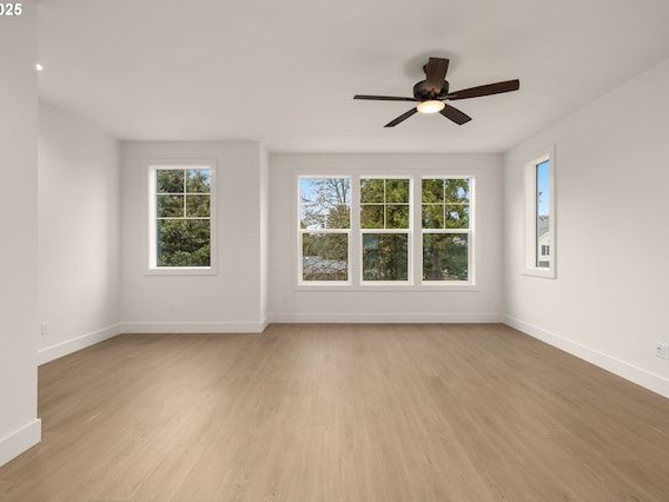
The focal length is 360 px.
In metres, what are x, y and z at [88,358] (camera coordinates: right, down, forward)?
(-2.74, 1.20, 4.12)

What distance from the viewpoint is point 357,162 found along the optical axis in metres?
5.97

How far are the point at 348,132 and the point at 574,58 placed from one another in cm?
262

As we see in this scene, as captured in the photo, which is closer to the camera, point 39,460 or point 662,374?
point 39,460

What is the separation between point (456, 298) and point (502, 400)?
3190mm

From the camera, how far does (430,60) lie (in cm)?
259

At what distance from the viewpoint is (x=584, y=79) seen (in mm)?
3266

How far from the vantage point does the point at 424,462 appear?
78.2 inches

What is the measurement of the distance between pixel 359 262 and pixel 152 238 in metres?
3.20

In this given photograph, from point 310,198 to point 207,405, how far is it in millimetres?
3978

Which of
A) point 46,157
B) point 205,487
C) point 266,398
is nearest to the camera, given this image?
point 205,487

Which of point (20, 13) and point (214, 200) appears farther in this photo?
point (214, 200)

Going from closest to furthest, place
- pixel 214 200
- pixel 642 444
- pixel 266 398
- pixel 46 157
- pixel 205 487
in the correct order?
pixel 205 487
pixel 642 444
pixel 266 398
pixel 46 157
pixel 214 200

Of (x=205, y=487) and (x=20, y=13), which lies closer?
(x=205, y=487)

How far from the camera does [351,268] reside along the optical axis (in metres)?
6.01

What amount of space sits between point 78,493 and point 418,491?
1.65 m

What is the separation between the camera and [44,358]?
396cm

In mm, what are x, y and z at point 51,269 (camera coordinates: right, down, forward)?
(-3115, 201, 4075)

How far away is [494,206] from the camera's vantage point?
19.5ft

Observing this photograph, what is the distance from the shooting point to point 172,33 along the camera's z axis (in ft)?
8.77

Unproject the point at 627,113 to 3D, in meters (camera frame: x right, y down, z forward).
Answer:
(2.76, -1.29, 3.31)

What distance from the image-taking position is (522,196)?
5256 mm

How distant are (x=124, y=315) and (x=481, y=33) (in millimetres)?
5627
